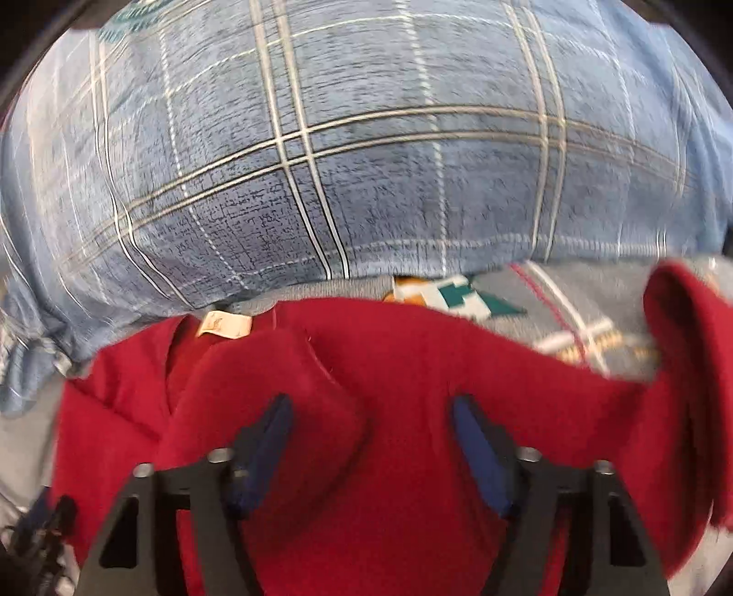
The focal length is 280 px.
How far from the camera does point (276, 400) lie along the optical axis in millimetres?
97

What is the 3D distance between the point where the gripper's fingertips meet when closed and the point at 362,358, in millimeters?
19

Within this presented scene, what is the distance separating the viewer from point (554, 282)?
0.554 ft

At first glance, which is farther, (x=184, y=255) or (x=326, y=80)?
(x=184, y=255)

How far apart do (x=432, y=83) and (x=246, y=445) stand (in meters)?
0.196

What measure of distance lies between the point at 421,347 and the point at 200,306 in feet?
0.605

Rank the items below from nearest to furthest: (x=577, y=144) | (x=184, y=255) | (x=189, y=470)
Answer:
(x=189, y=470) < (x=577, y=144) < (x=184, y=255)

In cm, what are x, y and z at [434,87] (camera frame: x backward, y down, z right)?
(-12.2, -13.5, 4.0)

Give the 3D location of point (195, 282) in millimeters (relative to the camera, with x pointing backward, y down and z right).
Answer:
(-204, -29, -144)

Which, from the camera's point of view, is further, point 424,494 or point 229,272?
point 229,272

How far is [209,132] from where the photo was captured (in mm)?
139

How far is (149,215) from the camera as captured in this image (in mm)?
166

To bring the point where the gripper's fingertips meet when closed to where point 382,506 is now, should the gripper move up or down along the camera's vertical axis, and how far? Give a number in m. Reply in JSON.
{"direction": "down", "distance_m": 0.033}

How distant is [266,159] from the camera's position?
0.151 metres

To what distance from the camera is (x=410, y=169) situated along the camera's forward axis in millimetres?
154

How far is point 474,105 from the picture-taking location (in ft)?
0.408

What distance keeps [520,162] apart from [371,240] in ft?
0.381

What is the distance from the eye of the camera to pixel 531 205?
0.158m

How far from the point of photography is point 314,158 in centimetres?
15.2

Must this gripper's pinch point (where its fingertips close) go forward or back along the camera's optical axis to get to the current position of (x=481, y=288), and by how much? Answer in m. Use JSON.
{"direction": "forward", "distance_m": 0.054}

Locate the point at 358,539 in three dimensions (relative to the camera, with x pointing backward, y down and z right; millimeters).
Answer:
(-79, 80, -3)

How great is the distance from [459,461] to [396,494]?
0.091 ft

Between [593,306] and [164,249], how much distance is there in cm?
32.9

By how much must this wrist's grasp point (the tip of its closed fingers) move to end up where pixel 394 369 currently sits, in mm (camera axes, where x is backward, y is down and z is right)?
(-2, -12, 12)

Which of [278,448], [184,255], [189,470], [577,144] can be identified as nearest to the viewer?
[189,470]

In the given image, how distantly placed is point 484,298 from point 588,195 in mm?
117

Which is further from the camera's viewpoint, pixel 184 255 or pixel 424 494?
pixel 184 255
